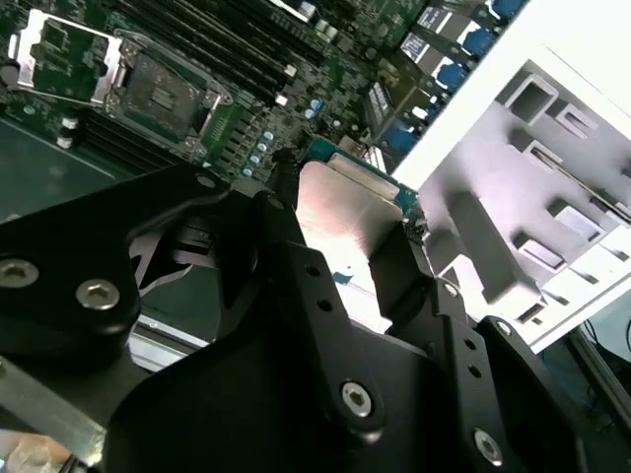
depth check: the spot at pixel x=292, y=50 vs the spot at pixel x=286, y=301, which is farther
That's the spot at pixel x=292, y=50.
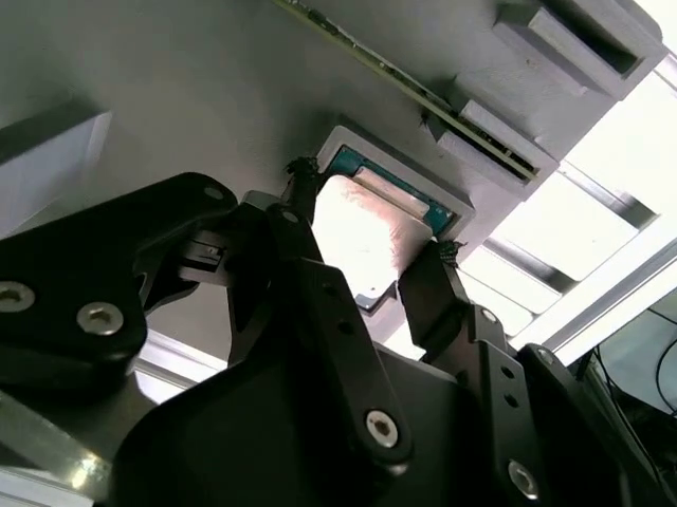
depth check: the spot at pixel x=567, y=78 vs the spot at pixel x=256, y=340, which is farther
That's the spot at pixel x=567, y=78.
